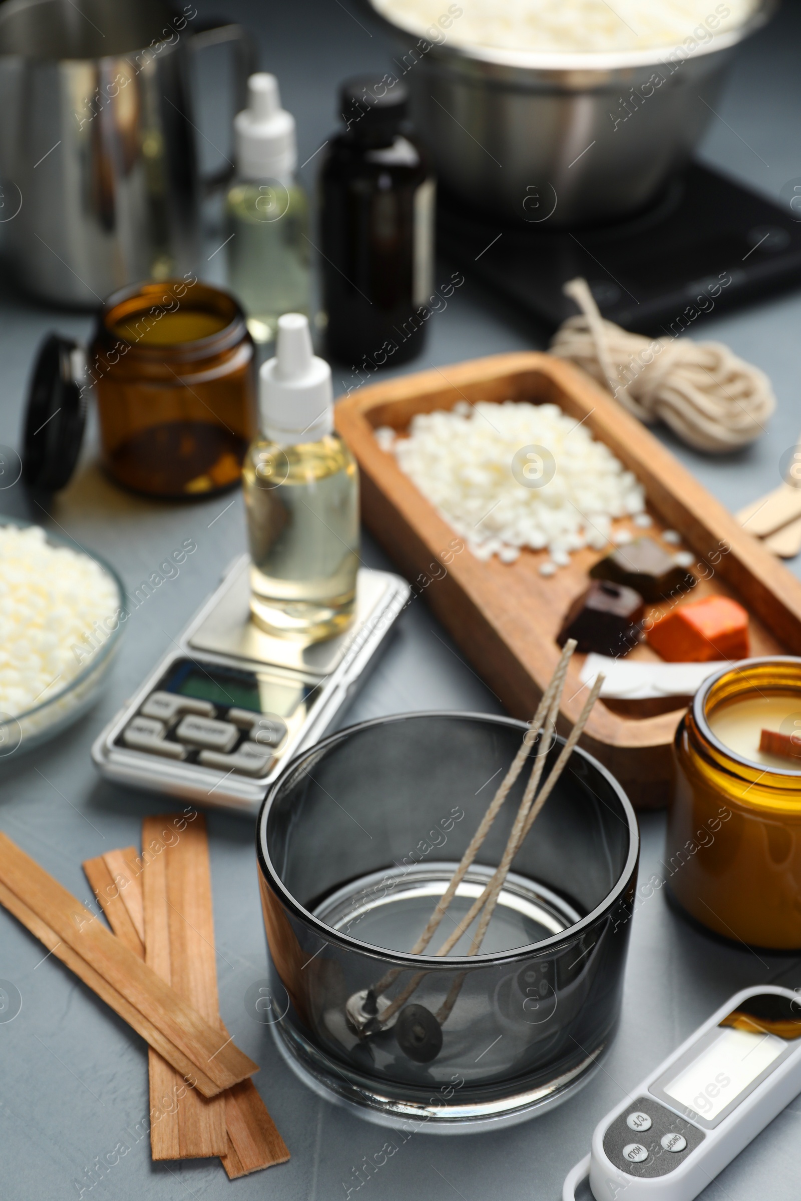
What is the length of the brown bottle with black cap at (x=375, y=229) at its widest or tallest, whichever is longer, in millimetres?

108 millimetres.

Before I pick it up, is the dropper bottle with white cap at (x=300, y=497) wider than 70 millimetres? Return a boolean.

False

What would you say the width of the brown bottle with black cap at (x=375, y=229) is, in millimetres?

41 millimetres.

How long is the dropper bottle with white cap at (x=300, y=497) physically, in millimetres?

100 millimetres.

Estimate the camera's range to the brown bottle with black cap at (x=375, y=229). Use millimetres.

698 millimetres.

